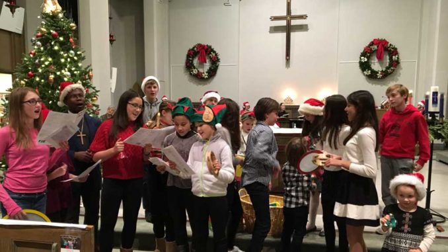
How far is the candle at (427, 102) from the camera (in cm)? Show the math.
Edge pixels: (427, 91), (426, 113)
Actual size ≈ 27.7 cm
Size in pixels = √((427 - 426)² + (113 - 91)²) = 22 px
Focal length ≈ 330 px
Distance = focal length × actual size / size in pixels = 330 × 27.7 / 22 = 415.5 cm
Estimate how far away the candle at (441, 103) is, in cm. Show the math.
Edge pixels: (441, 92), (441, 118)
Actual size ≈ 35.4 cm
Size in pixels = 118 - 92 = 26 px
Distance = focal length × actual size / size in pixels = 330 × 35.4 / 26 = 449.3 cm
